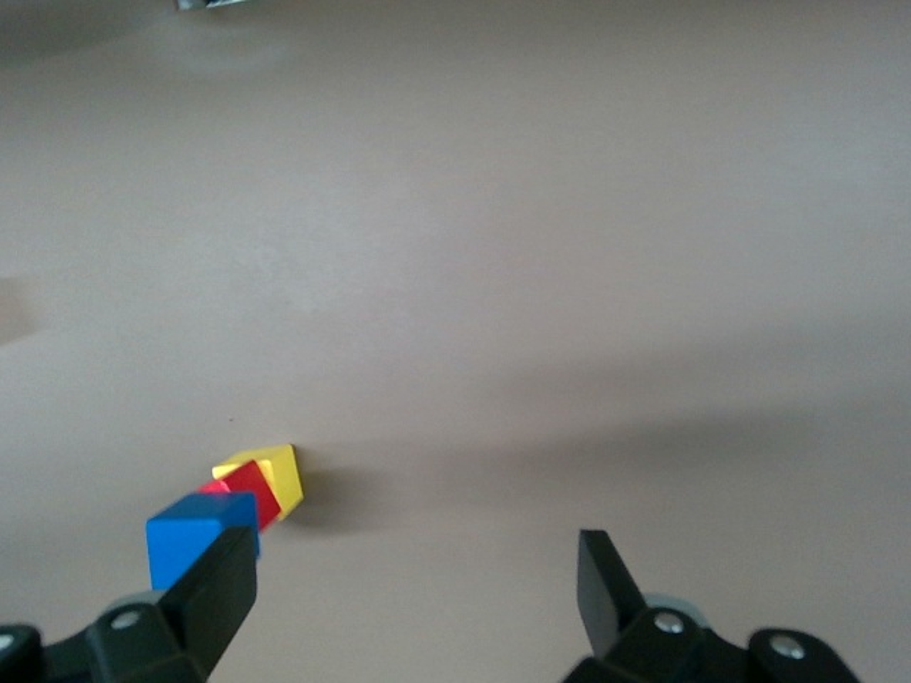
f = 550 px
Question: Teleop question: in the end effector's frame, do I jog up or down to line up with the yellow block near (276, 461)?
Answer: Down.

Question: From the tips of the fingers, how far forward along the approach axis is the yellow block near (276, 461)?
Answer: Roughly 0.277m.

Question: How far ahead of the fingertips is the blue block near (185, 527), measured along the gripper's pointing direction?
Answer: Roughly 0.168m.

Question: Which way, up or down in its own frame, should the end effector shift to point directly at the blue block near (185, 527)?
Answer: Down.

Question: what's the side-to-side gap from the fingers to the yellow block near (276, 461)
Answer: Left: 0.134m.

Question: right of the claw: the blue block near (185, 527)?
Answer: No.

